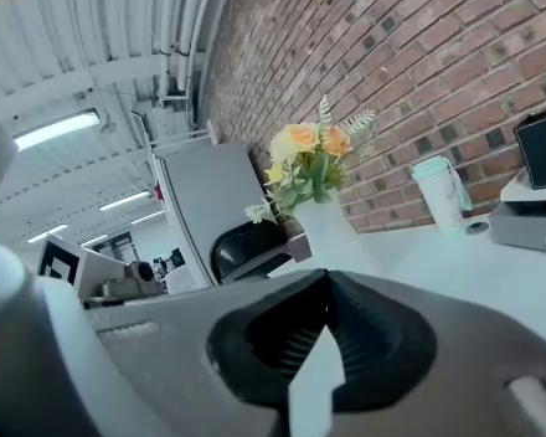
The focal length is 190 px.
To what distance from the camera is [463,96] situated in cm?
23.0

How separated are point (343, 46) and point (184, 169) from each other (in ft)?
3.318

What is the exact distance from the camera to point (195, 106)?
2243 millimetres

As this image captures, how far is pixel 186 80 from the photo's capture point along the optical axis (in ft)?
5.243

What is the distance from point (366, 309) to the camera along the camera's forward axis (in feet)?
0.236

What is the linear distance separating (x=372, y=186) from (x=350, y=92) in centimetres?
34.4

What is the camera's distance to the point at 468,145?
0.275 meters

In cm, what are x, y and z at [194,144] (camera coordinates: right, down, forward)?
(-85.5, -73.5, 188.4)

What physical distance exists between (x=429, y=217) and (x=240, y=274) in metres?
0.948

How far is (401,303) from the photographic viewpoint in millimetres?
65

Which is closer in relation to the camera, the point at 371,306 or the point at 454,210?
the point at 371,306

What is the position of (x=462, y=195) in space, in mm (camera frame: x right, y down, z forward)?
(427, -33, 292)

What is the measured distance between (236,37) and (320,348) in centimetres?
159.2

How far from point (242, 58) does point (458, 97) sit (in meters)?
1.229

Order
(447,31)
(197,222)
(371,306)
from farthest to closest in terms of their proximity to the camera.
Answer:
(197,222), (447,31), (371,306)

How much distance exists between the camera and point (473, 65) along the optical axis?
17.2 cm

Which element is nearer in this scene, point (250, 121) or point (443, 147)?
point (443, 147)

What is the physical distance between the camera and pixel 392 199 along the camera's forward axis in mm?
542

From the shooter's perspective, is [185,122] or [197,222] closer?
[197,222]

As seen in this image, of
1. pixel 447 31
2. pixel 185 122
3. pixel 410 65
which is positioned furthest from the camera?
pixel 185 122

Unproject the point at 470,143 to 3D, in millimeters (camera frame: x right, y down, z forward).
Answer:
(469, -163, 267)

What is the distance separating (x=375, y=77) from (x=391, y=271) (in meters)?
0.552

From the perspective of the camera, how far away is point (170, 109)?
6.823 feet
